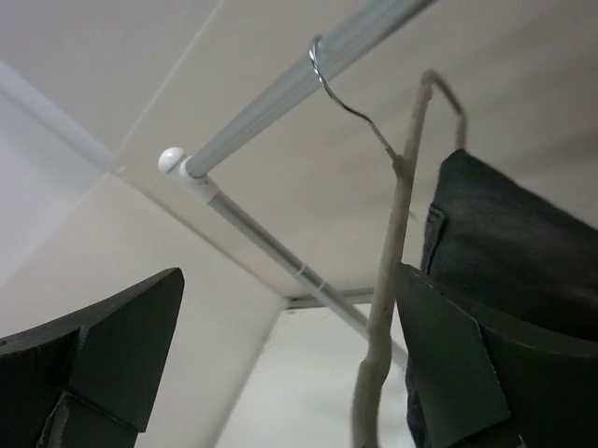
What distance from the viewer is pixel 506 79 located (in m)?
0.365

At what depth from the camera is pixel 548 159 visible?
40.6 centimetres

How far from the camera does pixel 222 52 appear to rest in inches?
19.80

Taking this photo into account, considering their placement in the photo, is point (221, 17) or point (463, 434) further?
point (221, 17)

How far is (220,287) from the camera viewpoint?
94.7 cm

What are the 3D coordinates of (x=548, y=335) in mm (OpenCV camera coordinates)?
(53, 23, 79)

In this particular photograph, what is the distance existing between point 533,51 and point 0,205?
0.903m

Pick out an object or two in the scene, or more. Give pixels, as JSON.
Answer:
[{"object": "hanger", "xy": [393, 234]}]

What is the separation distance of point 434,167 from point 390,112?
9.7cm

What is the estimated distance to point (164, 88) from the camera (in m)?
0.597

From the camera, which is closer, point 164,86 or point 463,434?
point 463,434

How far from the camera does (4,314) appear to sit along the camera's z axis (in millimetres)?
690

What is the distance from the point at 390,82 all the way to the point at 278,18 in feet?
0.497

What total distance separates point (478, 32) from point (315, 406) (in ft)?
2.101

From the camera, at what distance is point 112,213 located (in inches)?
32.81

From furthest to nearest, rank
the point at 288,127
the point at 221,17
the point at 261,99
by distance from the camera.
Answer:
the point at 288,127, the point at 221,17, the point at 261,99

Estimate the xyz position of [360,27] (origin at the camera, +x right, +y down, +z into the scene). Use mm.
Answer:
(28, -94, 172)

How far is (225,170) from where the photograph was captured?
2.280ft
